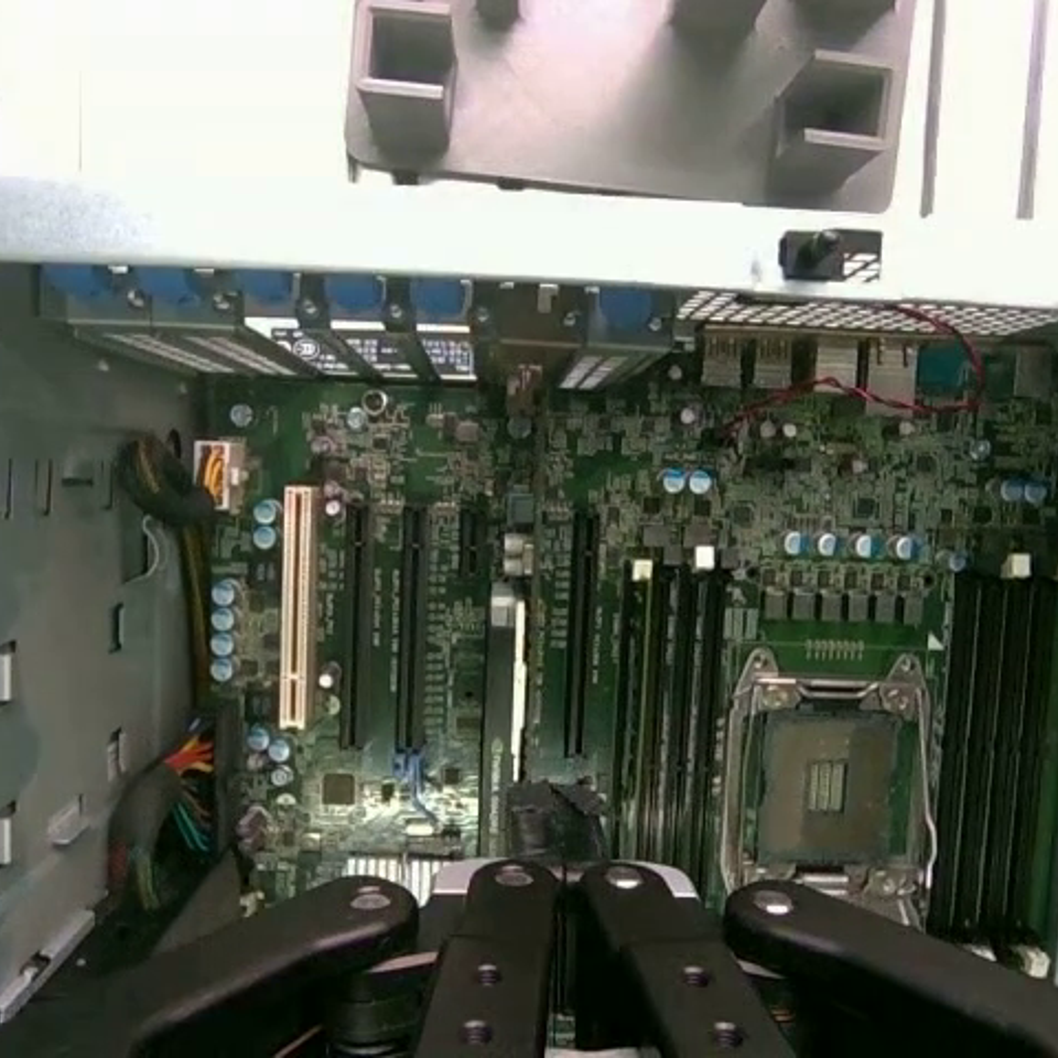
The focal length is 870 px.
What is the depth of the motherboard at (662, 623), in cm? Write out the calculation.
Physical span ≈ 31.2 cm
Opposite edges: (210, 599), (1053, 645)
Span in the image = √((1053 - 210)² + (645 - 599)²) = 844 px
Distance from the camera = focal length · physical span / span in the image = 870 · 31.2 / 844 = 32.2 cm
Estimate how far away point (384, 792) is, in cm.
32.1
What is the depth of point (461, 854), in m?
0.324
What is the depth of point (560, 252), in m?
0.164
